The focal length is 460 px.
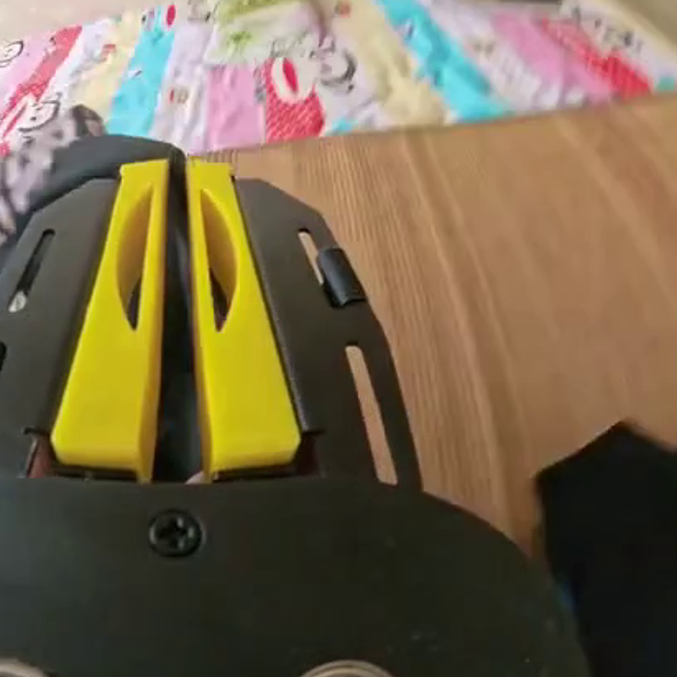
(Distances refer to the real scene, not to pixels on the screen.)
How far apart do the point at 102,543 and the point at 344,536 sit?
0.093ft

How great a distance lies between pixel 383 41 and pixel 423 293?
2.222ft

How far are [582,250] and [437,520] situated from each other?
64.4cm

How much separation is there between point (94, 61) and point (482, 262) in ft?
3.648

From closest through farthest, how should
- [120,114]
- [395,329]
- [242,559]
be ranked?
[242,559]
[395,329]
[120,114]

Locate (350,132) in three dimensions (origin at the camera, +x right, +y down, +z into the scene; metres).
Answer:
(0.035, -0.348, 0.758)

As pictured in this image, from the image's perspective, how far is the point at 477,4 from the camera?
0.983 meters

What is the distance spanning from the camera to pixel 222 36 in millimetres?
956

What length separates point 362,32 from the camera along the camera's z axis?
94.6cm

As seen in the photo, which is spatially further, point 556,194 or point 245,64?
point 245,64

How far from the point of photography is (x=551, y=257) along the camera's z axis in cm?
60.6

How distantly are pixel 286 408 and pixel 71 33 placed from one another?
1.607 metres

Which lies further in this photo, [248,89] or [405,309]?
[248,89]

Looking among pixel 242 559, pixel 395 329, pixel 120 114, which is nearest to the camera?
pixel 242 559

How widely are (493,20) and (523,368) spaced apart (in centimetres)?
87.3

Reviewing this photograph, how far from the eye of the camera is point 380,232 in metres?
0.641

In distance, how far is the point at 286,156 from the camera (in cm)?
73.0

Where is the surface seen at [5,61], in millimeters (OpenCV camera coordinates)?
(-1058, -858, 1020)

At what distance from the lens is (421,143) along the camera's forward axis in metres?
0.732

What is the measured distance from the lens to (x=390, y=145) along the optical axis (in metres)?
0.731

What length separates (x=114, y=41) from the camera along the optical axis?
3.331 feet

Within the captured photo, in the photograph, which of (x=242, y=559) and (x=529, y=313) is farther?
(x=529, y=313)

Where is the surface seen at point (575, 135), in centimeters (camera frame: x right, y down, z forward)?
(42.8, -29.8, 71.7)
